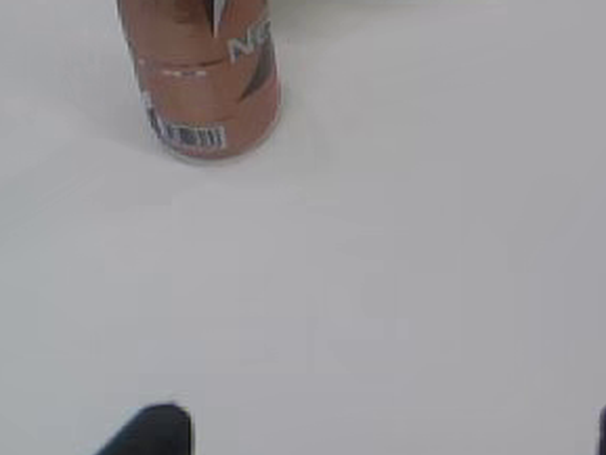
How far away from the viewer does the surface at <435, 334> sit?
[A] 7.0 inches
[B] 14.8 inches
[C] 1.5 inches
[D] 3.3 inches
B

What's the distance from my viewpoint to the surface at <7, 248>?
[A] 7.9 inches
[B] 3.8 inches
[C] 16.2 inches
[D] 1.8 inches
C

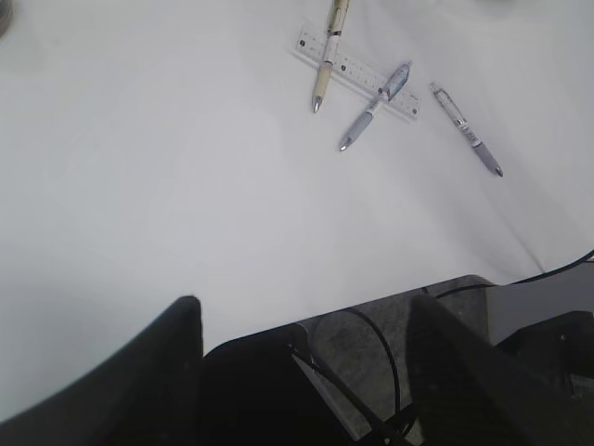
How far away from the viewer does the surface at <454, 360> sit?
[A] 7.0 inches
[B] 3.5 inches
B

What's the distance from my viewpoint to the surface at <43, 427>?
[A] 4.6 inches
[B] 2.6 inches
B

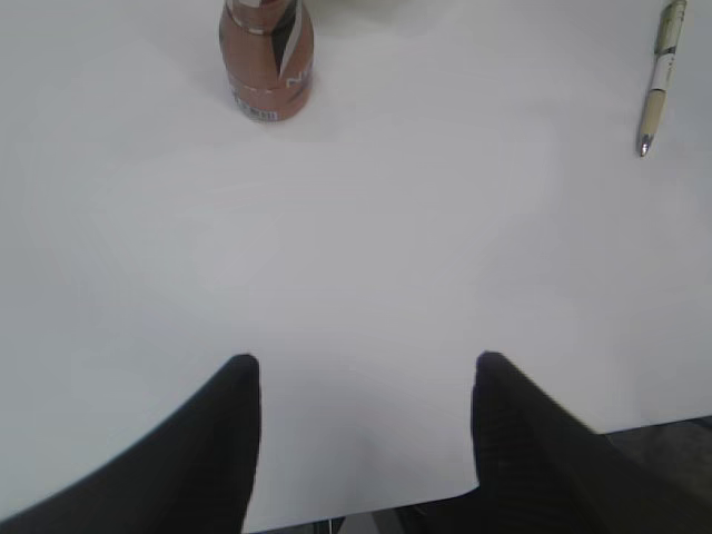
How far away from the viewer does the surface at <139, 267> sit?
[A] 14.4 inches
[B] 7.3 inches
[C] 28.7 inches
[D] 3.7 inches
A

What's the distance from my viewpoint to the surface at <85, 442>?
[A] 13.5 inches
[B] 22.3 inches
A

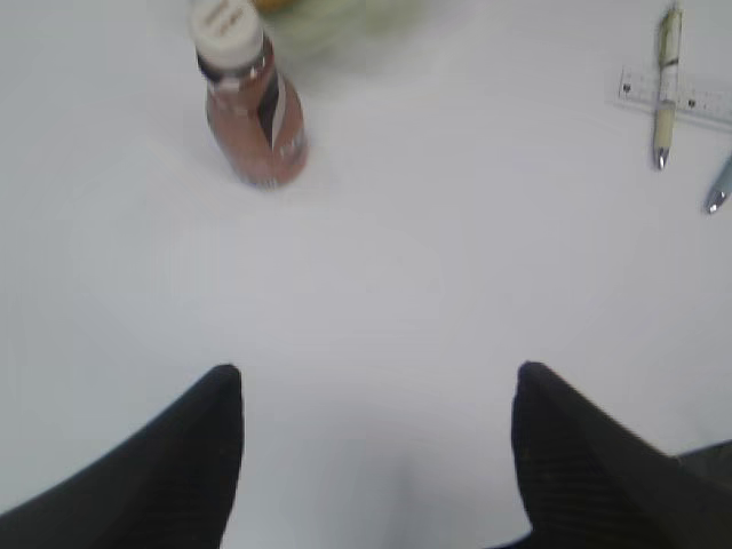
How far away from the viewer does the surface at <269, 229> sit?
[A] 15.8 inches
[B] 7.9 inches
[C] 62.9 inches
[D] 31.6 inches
A

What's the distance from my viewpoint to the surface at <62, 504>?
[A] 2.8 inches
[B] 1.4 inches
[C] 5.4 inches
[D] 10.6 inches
A

